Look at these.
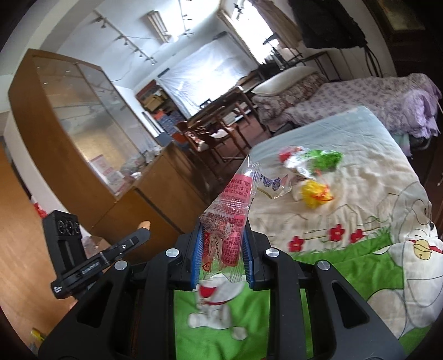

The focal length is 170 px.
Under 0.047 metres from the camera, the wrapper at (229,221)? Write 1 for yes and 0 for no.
0
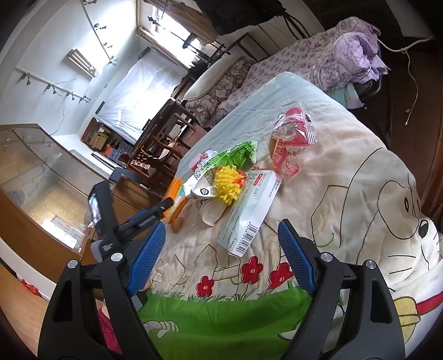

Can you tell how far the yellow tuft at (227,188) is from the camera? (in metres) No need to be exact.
~0.2 metres
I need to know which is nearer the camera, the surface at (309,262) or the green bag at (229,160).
The surface at (309,262)
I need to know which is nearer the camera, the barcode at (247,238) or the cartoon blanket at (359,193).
The cartoon blanket
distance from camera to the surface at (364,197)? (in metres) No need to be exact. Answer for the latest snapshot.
~0.1 metres
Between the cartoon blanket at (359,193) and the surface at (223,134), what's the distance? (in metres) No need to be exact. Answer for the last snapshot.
~0.4 metres
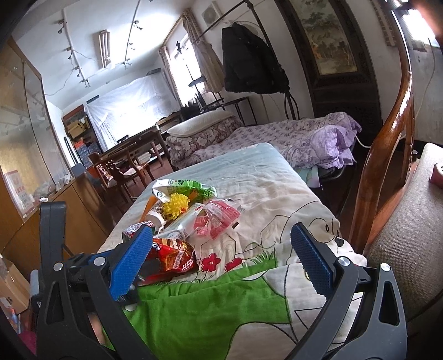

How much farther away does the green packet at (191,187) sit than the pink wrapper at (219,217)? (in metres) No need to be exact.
~0.1 metres
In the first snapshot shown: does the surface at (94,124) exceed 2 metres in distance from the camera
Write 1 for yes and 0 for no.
0
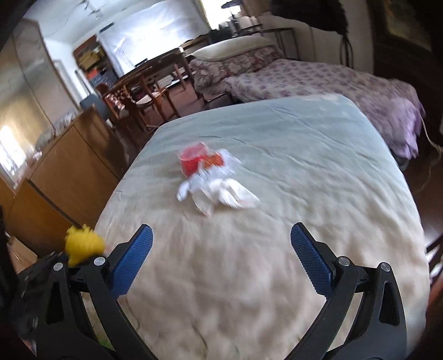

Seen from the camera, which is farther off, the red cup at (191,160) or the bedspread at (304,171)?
The red cup
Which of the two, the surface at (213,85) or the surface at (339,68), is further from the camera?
The surface at (213,85)
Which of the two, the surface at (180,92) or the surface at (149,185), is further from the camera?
The surface at (180,92)
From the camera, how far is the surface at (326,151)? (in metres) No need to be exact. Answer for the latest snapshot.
~0.2 metres
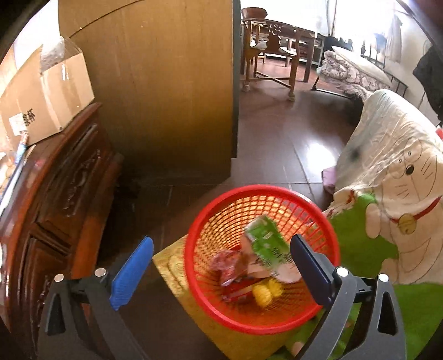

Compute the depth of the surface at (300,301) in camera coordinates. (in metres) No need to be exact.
~0.2 metres
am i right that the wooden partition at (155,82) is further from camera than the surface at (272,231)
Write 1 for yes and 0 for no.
1
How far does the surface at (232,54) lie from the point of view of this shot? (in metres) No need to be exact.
~0.3 metres
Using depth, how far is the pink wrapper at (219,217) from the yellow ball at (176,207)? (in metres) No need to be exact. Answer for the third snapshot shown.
~0.1 metres
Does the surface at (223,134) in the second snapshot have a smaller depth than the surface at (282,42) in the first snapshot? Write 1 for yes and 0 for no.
1
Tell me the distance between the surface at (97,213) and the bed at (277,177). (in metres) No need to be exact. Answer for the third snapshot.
~1.5 metres
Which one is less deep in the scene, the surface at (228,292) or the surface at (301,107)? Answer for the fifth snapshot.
The surface at (228,292)
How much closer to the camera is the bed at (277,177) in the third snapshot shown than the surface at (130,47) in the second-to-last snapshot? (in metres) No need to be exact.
1.8 metres
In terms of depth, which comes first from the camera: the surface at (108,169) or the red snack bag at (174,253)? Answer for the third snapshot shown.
The red snack bag at (174,253)
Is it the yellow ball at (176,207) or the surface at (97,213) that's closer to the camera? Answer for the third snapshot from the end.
The yellow ball at (176,207)
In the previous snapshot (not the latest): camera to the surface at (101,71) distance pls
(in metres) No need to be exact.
~2.3 metres
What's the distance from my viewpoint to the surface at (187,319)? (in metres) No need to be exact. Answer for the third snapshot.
~0.1 metres
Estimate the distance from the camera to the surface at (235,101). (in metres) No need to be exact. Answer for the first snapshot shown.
~2.2 metres
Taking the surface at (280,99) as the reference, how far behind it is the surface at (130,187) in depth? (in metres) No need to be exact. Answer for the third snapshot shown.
~1.1 metres
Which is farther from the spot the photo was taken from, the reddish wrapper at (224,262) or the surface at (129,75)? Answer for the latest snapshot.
The surface at (129,75)
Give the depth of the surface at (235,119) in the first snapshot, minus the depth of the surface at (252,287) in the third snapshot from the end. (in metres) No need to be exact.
3.4 metres
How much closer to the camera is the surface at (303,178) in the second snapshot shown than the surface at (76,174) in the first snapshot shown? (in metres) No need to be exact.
0.5 metres
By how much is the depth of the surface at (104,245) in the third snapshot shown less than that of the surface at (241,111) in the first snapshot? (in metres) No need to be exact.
2.6 metres
